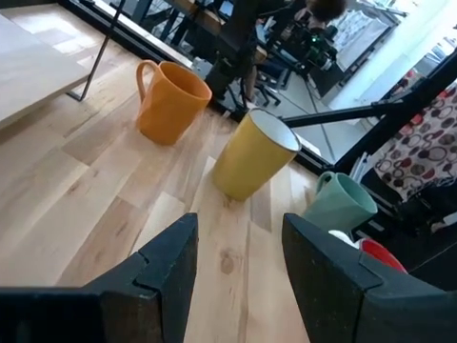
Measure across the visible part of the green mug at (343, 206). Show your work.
Real size ≈ 9.1 cm
Edge pixels: (316, 193), (368, 219)
Size in the image = √((368 - 316)² + (219 - 193)²) = 58 px
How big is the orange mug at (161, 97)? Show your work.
Real size ≈ 11.8 cm
Edge pixels: (137, 126), (187, 68)
Size in the image = √((187 - 137)² + (126 - 68)²) = 77 px
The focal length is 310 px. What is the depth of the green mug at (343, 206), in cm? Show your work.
Depth = focal length · real size / size in the image = 310 · 9.1 / 58 = 48.6 cm
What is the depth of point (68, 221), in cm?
29.4
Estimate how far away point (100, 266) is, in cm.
28.0
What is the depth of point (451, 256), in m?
2.243
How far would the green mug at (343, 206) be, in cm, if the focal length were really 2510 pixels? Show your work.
Depth = focal length · real size / size in the image = 2510 · 9.1 / 58 = 393.8 cm
